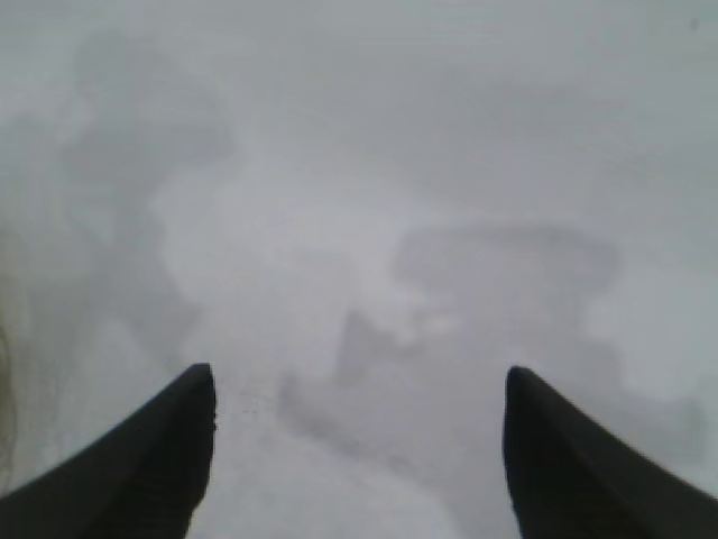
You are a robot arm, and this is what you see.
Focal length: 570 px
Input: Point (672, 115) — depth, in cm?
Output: ~23.2 centimetres
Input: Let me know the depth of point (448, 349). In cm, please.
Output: ~23.7 centimetres
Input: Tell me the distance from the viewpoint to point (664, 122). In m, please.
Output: ~0.233 metres
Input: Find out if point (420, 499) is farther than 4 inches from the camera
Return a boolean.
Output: true
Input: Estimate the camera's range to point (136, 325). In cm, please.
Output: ~27.2 centimetres
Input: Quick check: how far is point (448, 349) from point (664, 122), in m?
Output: ~0.126 metres
